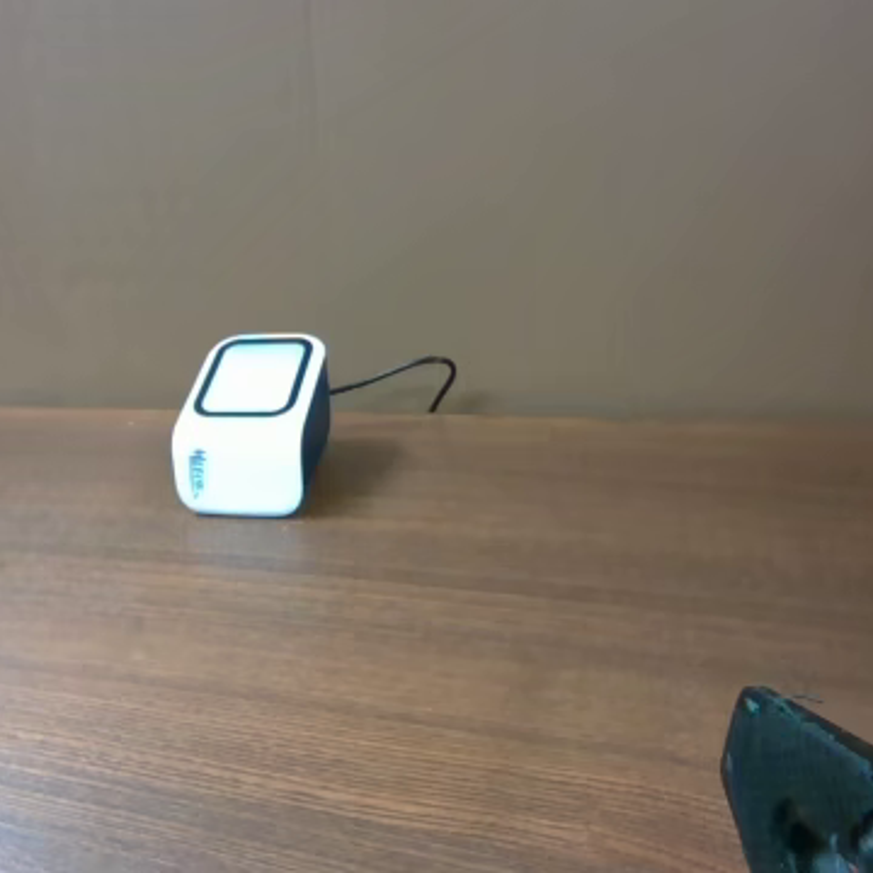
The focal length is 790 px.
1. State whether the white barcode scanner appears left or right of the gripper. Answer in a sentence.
I'd say left.
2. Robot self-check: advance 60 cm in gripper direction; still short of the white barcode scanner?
no
